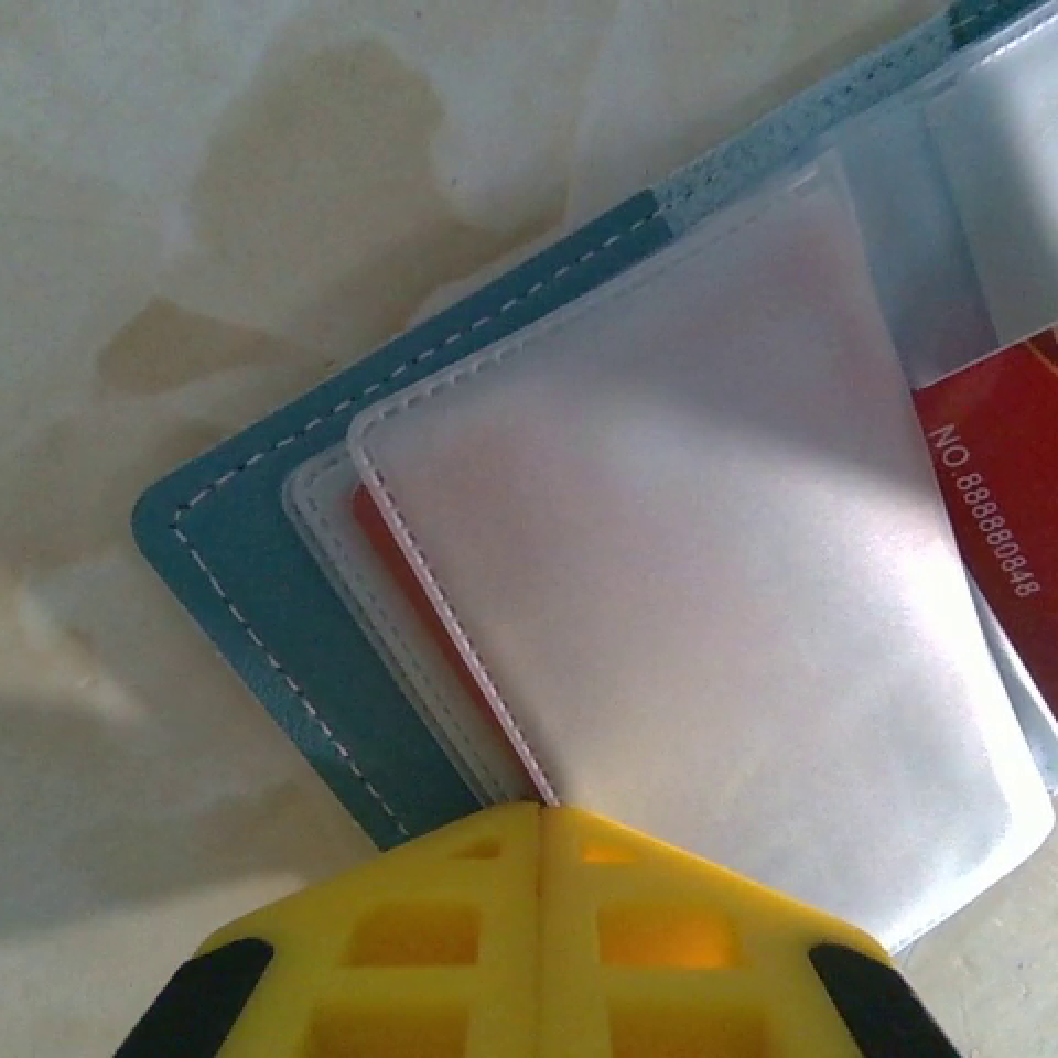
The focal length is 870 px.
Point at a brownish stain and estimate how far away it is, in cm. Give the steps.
Position in the image: (318, 203)
Edges: (235, 104), (449, 281)
Apparent span = sqrt((449 - 235)^2 + (281 - 104)^2) = 278 px
Physical span: about 2.4 cm
Distance from the camera = focal length * physical span / apparent span = 870 * 2.4 / 278 = 7.5 cm
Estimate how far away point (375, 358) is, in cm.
8.4
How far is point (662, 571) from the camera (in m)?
0.091
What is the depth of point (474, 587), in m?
0.086
